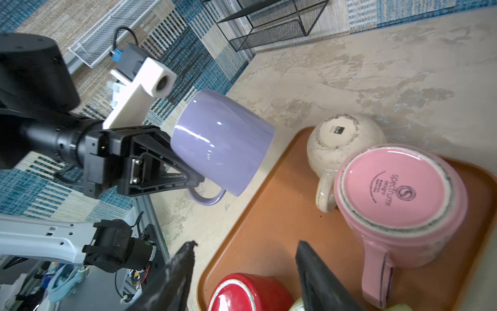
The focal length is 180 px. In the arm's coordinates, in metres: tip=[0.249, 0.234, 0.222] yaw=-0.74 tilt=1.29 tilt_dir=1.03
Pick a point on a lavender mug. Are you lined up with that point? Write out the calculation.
Lavender mug: at (221, 138)
Spot straight below the gripper: (335, 295)
Gap right in the image ≈ -0.021 m
Gap up in the image ≈ 0.093 m
Image right, in the arm's axes = (cos(yaw), sin(yaw)) = (cos(-0.74), sin(-0.74)) = (0.738, -0.674)
Image up, in the arm's axes = (-sin(yaw), cos(yaw)) = (0.674, 0.738)
Move = gap right × image right + gap up × image up = -0.021 × (0.738, -0.674) + 0.093 × (0.674, 0.738) = (0.047, 0.083) m
Target = tip + move = (0.249, 0.234) + (0.047, 0.083) = (0.296, 0.317) m
Distance to move = √(0.047² + 0.083²) = 0.095 m
Lined up (within 0.02 m)? 0.095 ≥ 0.02, so no
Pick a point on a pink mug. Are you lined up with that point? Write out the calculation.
Pink mug: at (401, 196)
Spot straight below the gripper: (335, 295)
Gap right in the image ≈ 0.093 m
Gap up in the image ≈ 0.045 m
Image right, in the arm's axes = (cos(yaw), sin(yaw)) = (cos(-0.74), sin(-0.74)) = (0.738, -0.674)
Image up, in the arm's axes = (-sin(yaw), cos(yaw)) = (0.674, 0.738)
Move = gap right × image right + gap up × image up = 0.093 × (0.738, -0.674) + 0.045 × (0.674, 0.738) = (0.099, -0.029) m
Target = tip + move = (0.249, 0.234) + (0.099, -0.029) = (0.348, 0.205) m
Distance to move = √(0.099² + (-0.029)²) = 0.103 m
Lined up (within 0.02 m)? 0.103 ≥ 0.02, so no
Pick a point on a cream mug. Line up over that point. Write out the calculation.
Cream mug: at (345, 133)
Spot straight below the gripper: (335, 295)
Gap right in the image ≈ 0.084 m
Gap up in the image ≈ 0.141 m
Image right, in the arm's axes = (cos(yaw), sin(yaw)) = (cos(-0.74), sin(-0.74)) = (0.738, -0.674)
Image up, in the arm's axes = (-sin(yaw), cos(yaw)) = (0.674, 0.738)
Move = gap right × image right + gap up × image up = 0.084 × (0.738, -0.674) + 0.141 × (0.674, 0.738) = (0.157, 0.047) m
Target = tip + move = (0.249, 0.234) + (0.157, 0.047) = (0.406, 0.281) m
Distance to move = √(0.157² + 0.047²) = 0.164 m
Lined up before the move (within 0.02 m)? 0.164 ≥ 0.02, so no
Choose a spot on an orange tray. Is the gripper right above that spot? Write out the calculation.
Orange tray: at (282, 217)
Spot straight below the gripper: (335, 295)
Gap right in the image ≈ -0.054 m
Gap up in the image ≈ 0.107 m
Image right, in the arm's axes = (cos(yaw), sin(yaw)) = (cos(-0.74), sin(-0.74)) = (0.738, -0.674)
Image up, in the arm's axes = (-sin(yaw), cos(yaw)) = (0.674, 0.738)
Move = gap right × image right + gap up × image up = -0.054 × (0.738, -0.674) + 0.107 × (0.674, 0.738) = (0.032, 0.115) m
Target = tip + move = (0.249, 0.234) + (0.032, 0.115) = (0.281, 0.349) m
Distance to move = √(0.032² + 0.115²) = 0.119 m
Lined up (within 0.02 m)? 0.119 ≥ 0.02, so no
